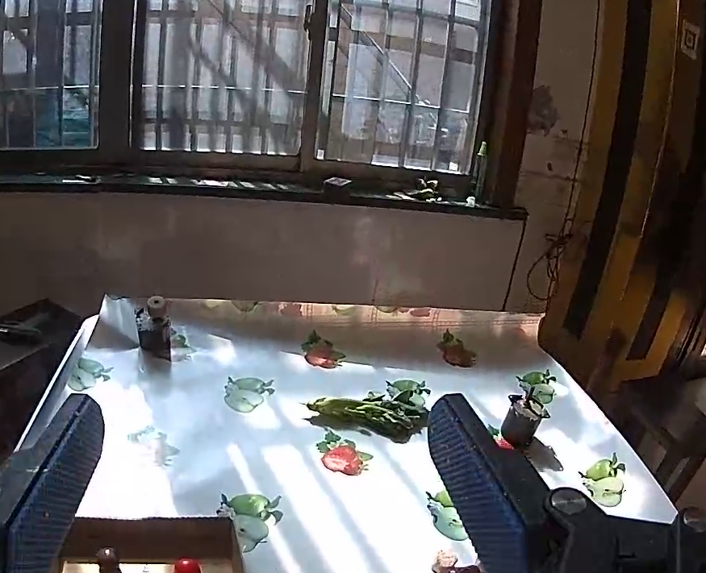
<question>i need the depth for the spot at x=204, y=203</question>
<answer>Depth: 1.39 metres.</answer>
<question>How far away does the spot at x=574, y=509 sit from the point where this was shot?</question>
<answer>Maybe 0.08 metres.</answer>
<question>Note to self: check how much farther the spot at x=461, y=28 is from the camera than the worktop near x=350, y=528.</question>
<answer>Around 0.91 metres deeper.</answer>
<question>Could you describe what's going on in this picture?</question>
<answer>A gripper with two dark, ridged fingers reaches over a table covered in a white cloth printed with fruit. A bunch of leafy greens, a small potted plant and a few other things sit on it. Sunlight streams in through a barred window behind the table.</answer>
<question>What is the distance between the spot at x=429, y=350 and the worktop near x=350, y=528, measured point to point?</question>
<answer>It's about 0.45 metres.</answer>
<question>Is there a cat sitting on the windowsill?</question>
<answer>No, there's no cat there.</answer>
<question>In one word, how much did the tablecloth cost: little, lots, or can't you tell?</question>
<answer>Unknown</answer>
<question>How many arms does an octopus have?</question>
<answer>An octopus has eight arms.</answer>
